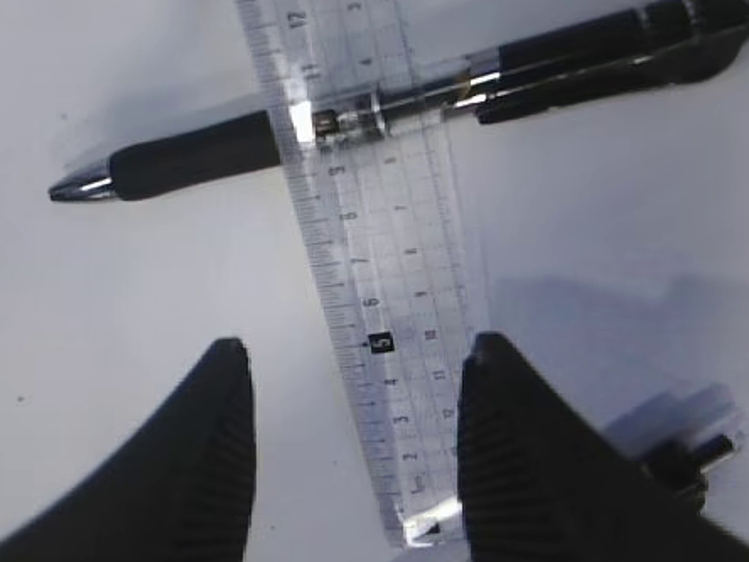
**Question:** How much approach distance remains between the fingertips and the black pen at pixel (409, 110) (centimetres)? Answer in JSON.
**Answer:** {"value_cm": 4.9}

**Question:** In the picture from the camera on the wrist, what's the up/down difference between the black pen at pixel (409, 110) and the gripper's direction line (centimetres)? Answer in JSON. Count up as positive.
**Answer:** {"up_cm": 2.1}

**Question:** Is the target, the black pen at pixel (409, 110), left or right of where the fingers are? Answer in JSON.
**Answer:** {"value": "right"}

